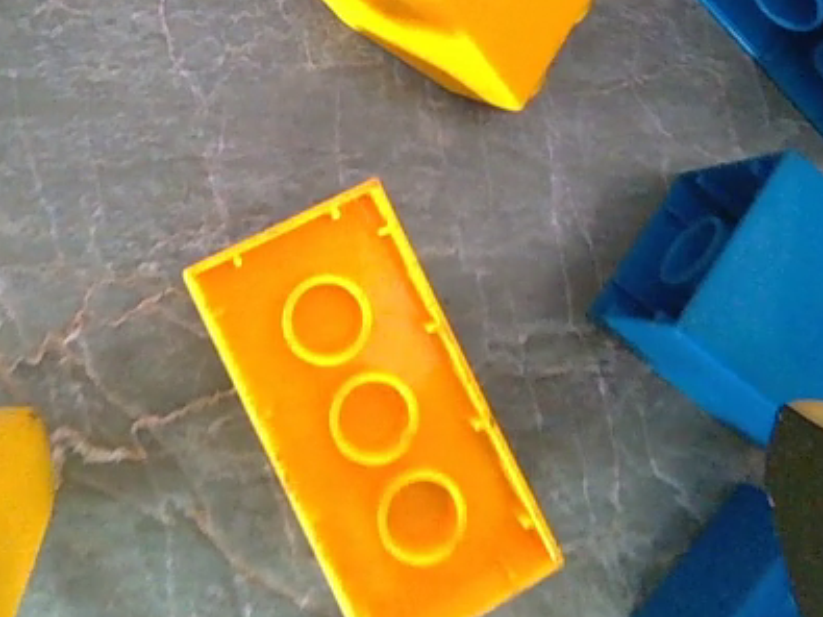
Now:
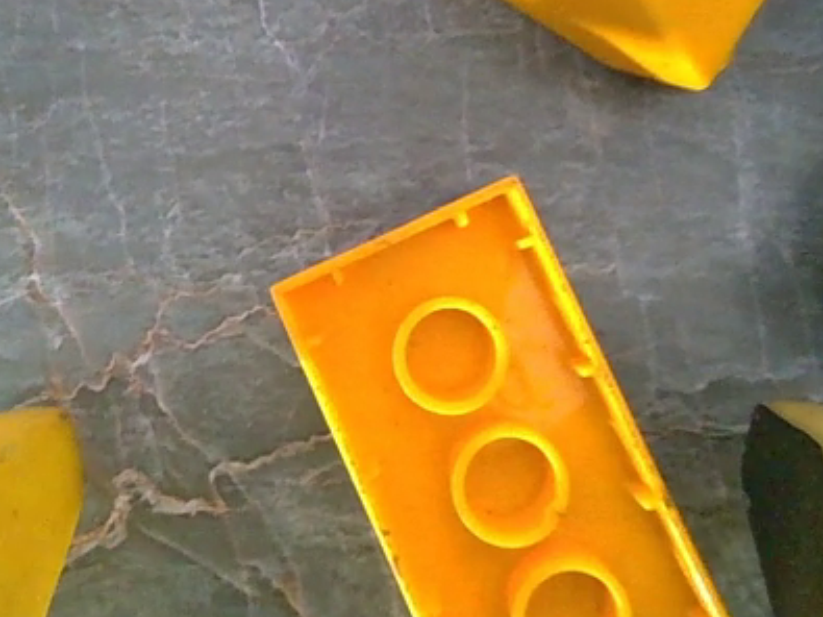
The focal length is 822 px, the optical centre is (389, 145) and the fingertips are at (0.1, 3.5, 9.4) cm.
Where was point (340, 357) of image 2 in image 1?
[240, 325]
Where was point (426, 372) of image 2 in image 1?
[308, 333]
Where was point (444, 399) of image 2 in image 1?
[323, 354]
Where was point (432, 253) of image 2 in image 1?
[312, 240]
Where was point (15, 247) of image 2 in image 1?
out of view
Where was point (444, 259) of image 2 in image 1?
[322, 245]
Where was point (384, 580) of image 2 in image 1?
[277, 504]
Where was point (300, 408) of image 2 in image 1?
[205, 371]
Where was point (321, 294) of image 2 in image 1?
[224, 276]
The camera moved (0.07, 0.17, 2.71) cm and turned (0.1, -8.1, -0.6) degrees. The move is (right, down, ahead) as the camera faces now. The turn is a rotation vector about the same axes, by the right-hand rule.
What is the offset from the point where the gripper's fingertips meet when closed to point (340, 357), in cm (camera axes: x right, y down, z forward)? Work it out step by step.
Same point in image 1: (240, 325)
Lens distortion: small
Corrected for the turn = (240, 325) rotated by (-0.1, 8.1, 0.6) degrees = (356, 323)
Shift in y = 323 - 357 = -34 px
Pixels from centre = 323 - 145 = 178 px
Depth = (focal length × move down - pixels from centre × move ahead) / shift = (822 × 0.17 - 178 × 2.71) / (-34) = (139.74 - 482.38) / (-34) = -342.64 / (-34) = 10.1 cm
Right of the camera = (x - centre x) × depth / focal length = (340 - 389) × 10.1 / 822 = -0.6 cm
Down from the camera = (y - centre y) × depth / focal length = (357 - 145) × 10.1 / 822 = 2.6 cm
Offset = (right, down, depth) - fingertips = (-0.6, 2.6, 10.1) - (0.1, 3.5, 9.4) = (-0.7, -0.9, 0.7) cm
If I closed now, would that point be between the fingertips? maybe
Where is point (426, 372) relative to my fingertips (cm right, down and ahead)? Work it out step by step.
Same point in image 1: (308, 333)
Lens distortion: small
Corrected for the turn = (308, 333) rotated by (-0.1, 8.1, 0.6) degrees = (423, 333)
Shift in y = 333 - 372 = -39 px
Pixels from centre = 333 - 145 = 188 px
Depth = (focal length × move down - pixels from centre × move ahead) / shift = (822 × 0.17 - 188 × 2.71) / (-39) = (139.74 - 509.48) / (-39) = -369.74 / (-39) = 9.5 cm
Right of the camera = (x - centre x) × depth / focal length = (426 - 389) × 9.5 / 822 = 0.4 cm
Down from the camera = (y - centre y) × depth / focal length = (372 - 145) × 9.5 / 822 = 2.6 cm
Offset = (right, down, depth) - fingertips = (0.4, 2.6, 9.5) - (0.1, 3.5, 9.4) = (0.3, -0.9, 0.1) cm
If I closed now, would that point be between the fingertips? yes
